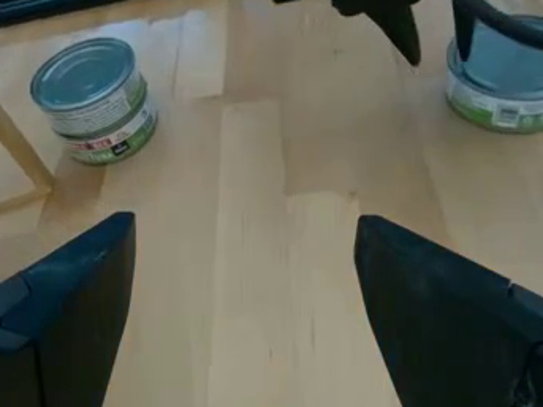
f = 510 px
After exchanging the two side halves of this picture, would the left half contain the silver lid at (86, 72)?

no

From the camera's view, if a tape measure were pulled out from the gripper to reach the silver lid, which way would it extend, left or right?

left

